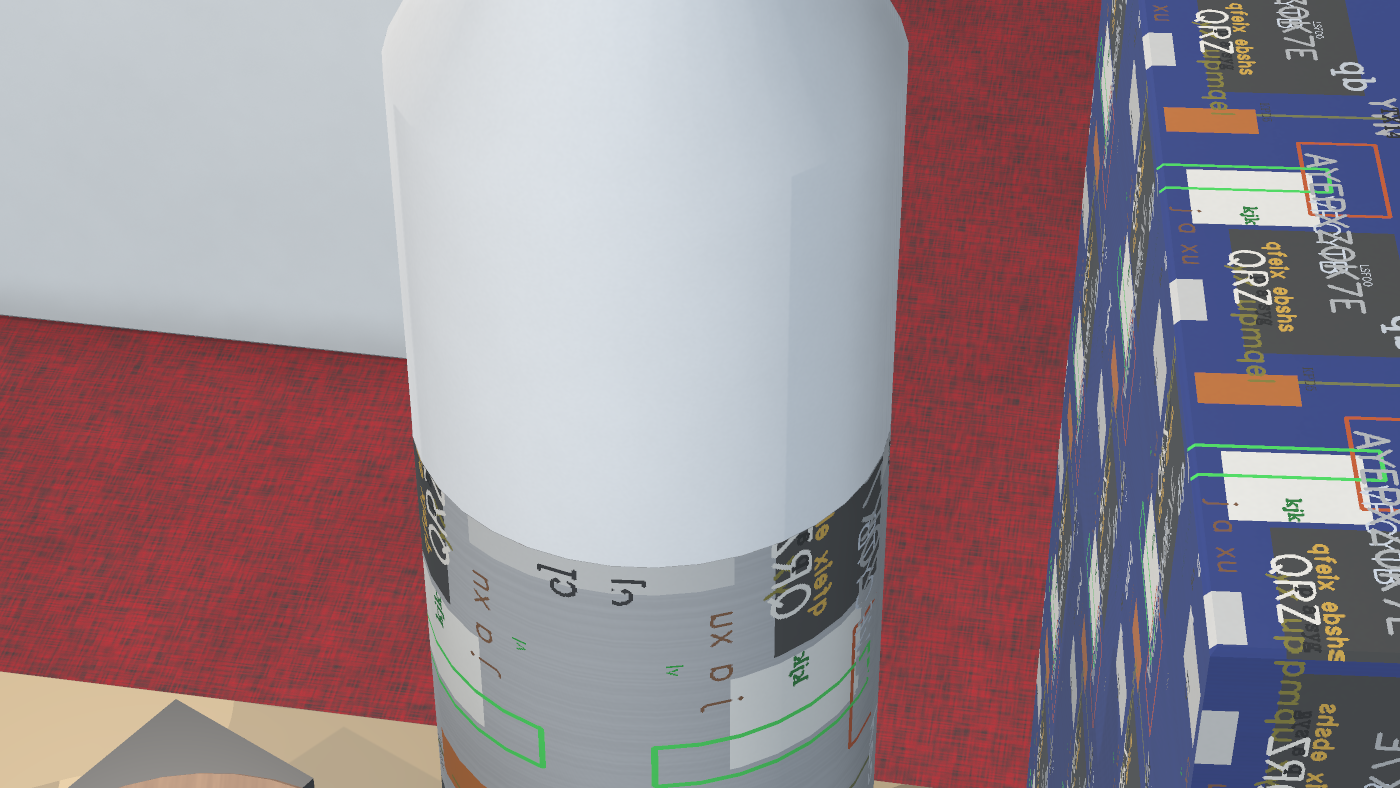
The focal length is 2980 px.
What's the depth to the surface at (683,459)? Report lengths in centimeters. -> Approx. 49.8 centimetres.
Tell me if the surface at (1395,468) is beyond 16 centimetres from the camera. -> Yes.
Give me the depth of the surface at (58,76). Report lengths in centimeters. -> Approx. 170.0 centimetres.
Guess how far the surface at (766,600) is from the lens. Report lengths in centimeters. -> Approx. 52.5 centimetres.
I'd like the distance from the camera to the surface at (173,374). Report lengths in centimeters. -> Approx. 178.3 centimetres.
